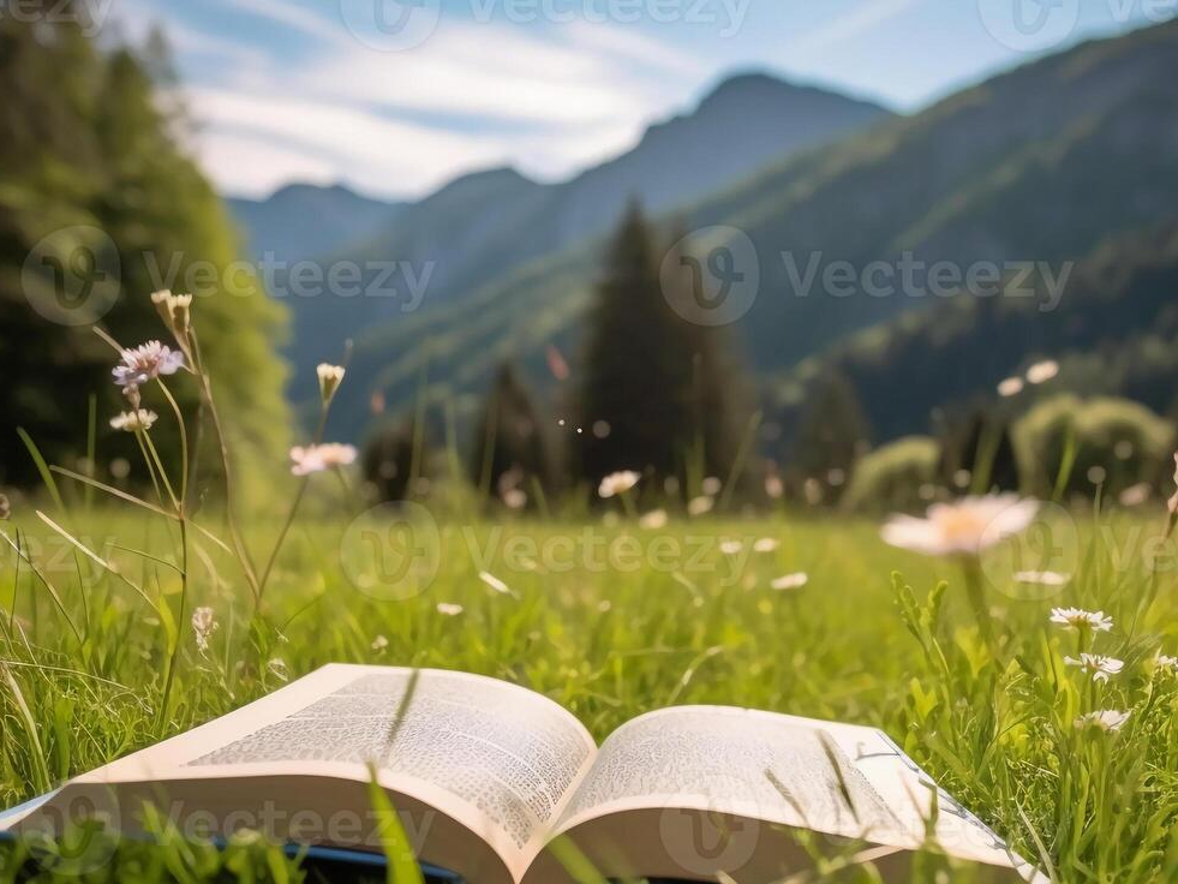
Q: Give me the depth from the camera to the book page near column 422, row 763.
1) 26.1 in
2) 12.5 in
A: 2
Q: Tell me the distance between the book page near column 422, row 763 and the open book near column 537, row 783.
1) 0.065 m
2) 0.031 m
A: 2
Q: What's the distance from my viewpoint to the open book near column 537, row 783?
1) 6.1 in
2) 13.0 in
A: 2
